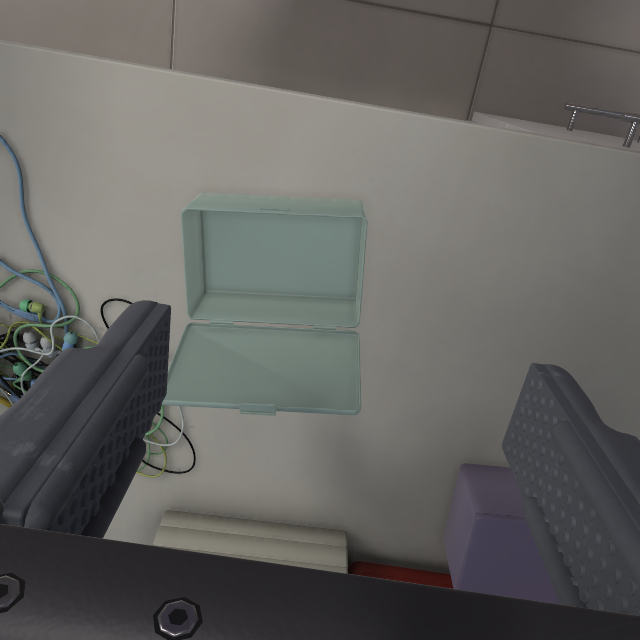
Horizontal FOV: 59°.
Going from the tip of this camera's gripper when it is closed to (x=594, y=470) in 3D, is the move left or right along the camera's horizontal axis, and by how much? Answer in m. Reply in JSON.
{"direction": "right", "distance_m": 0.047}

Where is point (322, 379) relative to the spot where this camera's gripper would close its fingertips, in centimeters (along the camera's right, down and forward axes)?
(-0.5, 2.7, 24.9)

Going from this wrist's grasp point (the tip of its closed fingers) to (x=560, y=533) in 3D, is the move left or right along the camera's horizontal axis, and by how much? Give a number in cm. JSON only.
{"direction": "right", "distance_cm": 4.4}

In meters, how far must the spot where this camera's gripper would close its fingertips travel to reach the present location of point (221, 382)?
0.256

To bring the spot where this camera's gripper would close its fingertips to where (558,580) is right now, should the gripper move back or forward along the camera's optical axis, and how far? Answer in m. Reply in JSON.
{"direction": "back", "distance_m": 0.040}

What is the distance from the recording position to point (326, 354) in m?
0.425

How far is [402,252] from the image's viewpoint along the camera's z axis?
478 millimetres

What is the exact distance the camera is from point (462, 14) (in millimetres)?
1059

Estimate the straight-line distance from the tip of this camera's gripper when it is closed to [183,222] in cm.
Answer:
29.7

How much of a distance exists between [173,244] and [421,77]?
81.7 centimetres

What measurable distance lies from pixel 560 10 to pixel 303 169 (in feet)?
2.905

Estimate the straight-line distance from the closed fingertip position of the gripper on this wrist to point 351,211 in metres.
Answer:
0.286

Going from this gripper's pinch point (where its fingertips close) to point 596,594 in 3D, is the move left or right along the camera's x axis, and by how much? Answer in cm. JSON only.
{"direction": "right", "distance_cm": 4.5}

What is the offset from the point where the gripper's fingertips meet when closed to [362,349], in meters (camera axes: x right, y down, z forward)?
(0.033, 0.011, 0.365)

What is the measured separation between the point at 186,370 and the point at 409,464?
0.897ft

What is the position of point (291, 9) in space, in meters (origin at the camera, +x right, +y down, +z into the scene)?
(-0.054, -0.590, 1.065)

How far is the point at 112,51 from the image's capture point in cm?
110.6

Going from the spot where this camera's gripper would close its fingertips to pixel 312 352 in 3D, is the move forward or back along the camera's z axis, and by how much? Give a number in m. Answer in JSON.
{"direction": "forward", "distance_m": 0.274}

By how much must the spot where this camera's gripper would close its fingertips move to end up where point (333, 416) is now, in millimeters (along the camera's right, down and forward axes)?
(7, 79, 397)

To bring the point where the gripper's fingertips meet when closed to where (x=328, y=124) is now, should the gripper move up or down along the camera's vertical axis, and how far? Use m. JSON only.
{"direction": "up", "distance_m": 0.168}
